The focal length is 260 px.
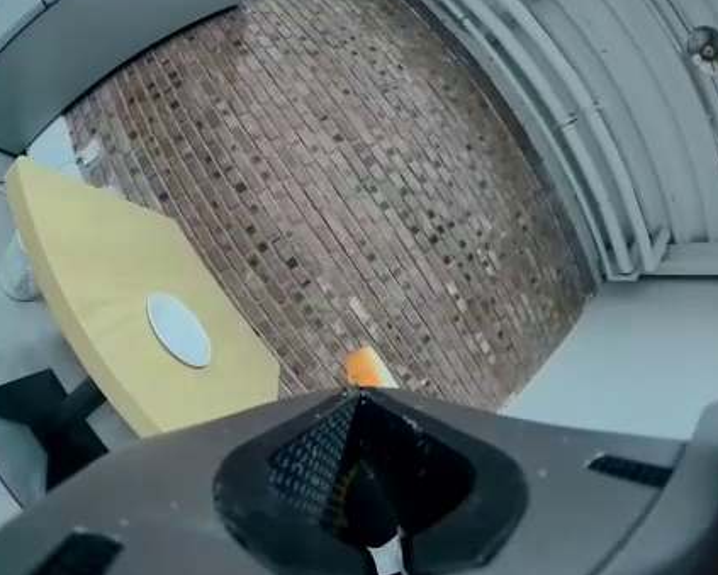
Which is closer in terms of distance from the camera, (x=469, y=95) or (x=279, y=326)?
(x=279, y=326)

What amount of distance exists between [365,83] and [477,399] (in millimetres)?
1790

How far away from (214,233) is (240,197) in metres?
0.185

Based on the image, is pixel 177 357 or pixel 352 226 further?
pixel 352 226

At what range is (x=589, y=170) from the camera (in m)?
1.068

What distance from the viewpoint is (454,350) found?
4.109ft

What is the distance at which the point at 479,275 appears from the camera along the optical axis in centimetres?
125.2

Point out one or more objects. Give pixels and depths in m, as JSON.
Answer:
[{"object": "plate", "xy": [180, 329], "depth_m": 0.433}]

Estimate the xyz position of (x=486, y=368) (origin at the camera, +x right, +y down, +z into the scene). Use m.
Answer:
(0.692, 0.459, 1.311)

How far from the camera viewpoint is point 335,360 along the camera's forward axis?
112.5cm

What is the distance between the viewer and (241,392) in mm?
514

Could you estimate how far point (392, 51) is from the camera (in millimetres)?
1068

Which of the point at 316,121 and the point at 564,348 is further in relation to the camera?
the point at 564,348

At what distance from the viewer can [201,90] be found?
891 mm

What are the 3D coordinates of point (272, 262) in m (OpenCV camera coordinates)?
(-0.361, -0.102, 1.034)

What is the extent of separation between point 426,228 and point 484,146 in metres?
0.636

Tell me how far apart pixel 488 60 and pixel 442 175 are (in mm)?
1030

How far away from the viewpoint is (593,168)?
1.047m
